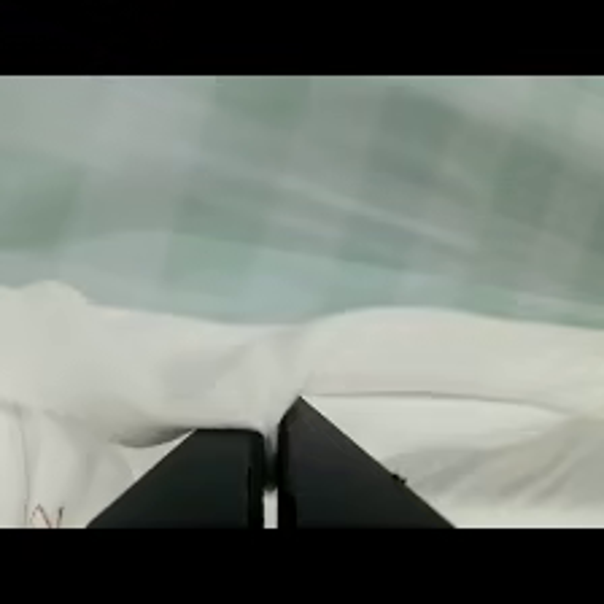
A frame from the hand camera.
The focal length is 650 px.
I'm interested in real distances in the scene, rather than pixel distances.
The direct distance between the spot at pixel 481,138 and the spot at pixel 144,133 works out to 6.6in.
The direct distance between the spot at pixel 494,144 and the spot at pixel 138,152 works out to 7.1in.
The direct distance between the spot at pixel 416,95 and the spot at pixel 492,117 works out to 1.8in.
The distance between the camera and the spot at pixel 572,119 comes out to 13.5in.
The camera is separated from the spot at pixel 494,144 by 12.7in.
